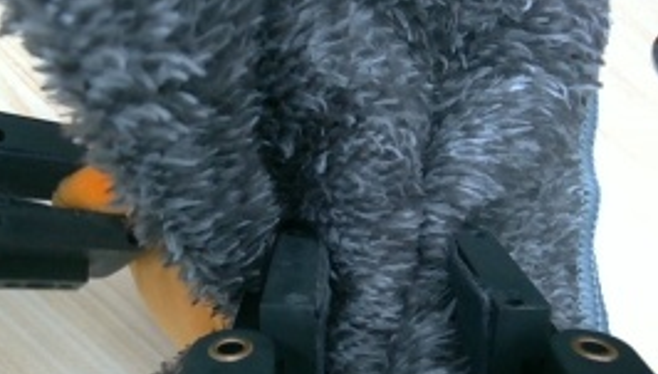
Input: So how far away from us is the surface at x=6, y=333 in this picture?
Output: The scene depth at the surface at x=6, y=333 is 201 millimetres.
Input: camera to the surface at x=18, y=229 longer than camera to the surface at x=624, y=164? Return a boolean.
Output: false
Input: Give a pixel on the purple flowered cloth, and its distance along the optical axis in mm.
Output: I don't see a purple flowered cloth.
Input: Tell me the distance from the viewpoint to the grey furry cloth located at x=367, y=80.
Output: From where the picture was taken, the grey furry cloth located at x=367, y=80 is about 90 millimetres away.
